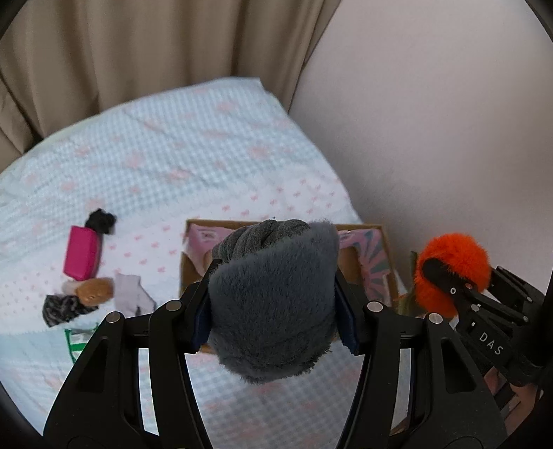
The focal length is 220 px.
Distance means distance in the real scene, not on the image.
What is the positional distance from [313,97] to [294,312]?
2.494 feet

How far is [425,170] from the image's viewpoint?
1.360 ft

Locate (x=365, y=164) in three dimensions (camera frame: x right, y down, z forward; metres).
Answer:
(0.262, -0.173, 0.585)

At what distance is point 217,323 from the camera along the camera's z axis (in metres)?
0.08

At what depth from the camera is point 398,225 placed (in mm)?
546

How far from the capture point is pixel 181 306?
0.241 feet

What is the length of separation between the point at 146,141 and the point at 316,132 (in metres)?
0.56

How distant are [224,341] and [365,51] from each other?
0.65m

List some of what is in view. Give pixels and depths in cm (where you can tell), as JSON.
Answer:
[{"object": "pale folded cloth", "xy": [129, 293], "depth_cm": 30.4}, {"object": "knitted grey cuff", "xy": [273, 293], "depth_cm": 7.5}, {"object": "magenta rectangular pouch", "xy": [81, 253]}]

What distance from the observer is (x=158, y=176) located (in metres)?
0.40

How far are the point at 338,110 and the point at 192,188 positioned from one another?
0.49 meters

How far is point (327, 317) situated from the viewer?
0.08 m

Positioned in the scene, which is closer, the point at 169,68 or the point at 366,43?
the point at 366,43

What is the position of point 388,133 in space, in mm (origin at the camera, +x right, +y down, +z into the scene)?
(290, -232, 473)

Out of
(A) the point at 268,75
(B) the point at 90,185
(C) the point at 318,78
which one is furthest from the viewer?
(A) the point at 268,75

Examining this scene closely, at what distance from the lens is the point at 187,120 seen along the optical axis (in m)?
0.46

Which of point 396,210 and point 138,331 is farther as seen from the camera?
point 396,210

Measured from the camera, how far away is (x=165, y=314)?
68 millimetres
